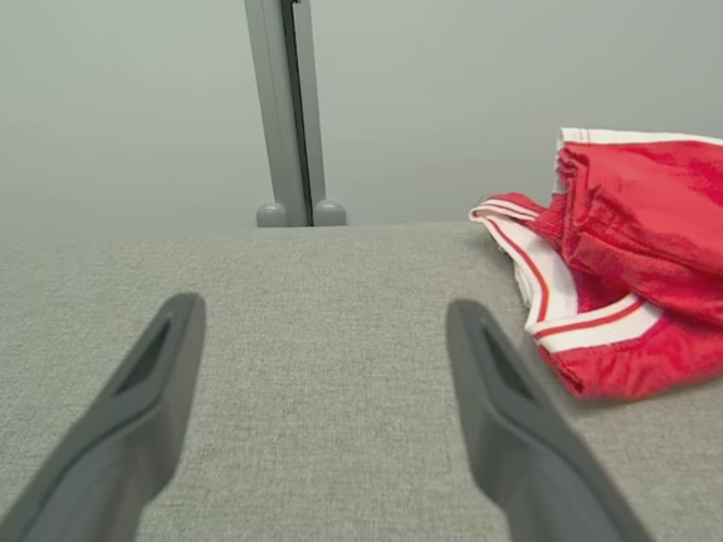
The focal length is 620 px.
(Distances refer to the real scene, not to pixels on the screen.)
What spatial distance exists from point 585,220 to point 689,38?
437 millimetres

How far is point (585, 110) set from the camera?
0.67 m

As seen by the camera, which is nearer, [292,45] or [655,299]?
[655,299]

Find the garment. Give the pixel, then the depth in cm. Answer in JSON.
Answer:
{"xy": [714, 264], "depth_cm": 28.2}

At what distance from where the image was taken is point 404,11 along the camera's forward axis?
624mm

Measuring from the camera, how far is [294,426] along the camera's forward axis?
27.1 centimetres

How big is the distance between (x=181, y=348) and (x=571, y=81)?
64.4cm

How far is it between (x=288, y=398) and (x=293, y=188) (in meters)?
0.48

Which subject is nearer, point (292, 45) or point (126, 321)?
point (126, 321)

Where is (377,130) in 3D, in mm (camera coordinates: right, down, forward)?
(17, -158, 694)

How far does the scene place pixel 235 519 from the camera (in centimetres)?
23.4

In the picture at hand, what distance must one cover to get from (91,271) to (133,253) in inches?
1.32

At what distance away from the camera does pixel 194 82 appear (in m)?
0.67

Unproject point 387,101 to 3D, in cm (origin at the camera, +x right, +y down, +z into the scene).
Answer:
(2.7, -18.5, 67.5)

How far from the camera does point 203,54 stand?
25.82 inches

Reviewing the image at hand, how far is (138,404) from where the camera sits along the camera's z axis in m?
0.08

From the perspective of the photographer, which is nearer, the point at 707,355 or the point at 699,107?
the point at 707,355

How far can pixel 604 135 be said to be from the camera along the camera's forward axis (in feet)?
1.33
